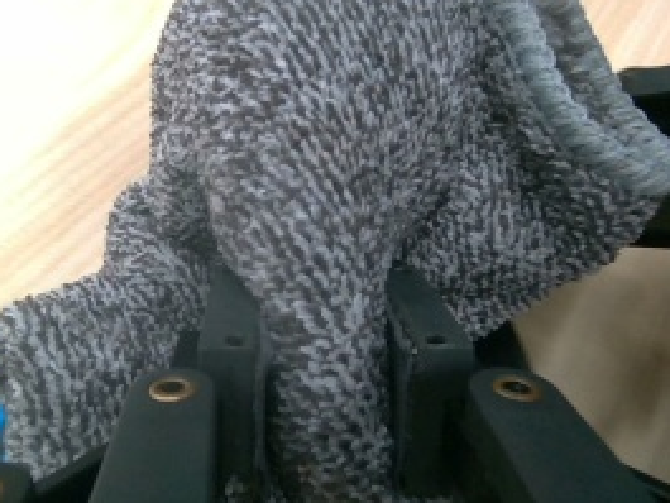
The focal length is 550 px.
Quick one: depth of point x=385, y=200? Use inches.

Approximately 3.4 inches.

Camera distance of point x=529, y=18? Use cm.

About 9.1 centimeters from the camera.

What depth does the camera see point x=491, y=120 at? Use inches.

It's about 3.8 inches away.

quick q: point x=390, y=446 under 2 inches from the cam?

no

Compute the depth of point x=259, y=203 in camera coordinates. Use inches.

Approximately 3.1 inches.

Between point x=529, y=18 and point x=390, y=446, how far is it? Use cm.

It's about 6.9 centimeters.

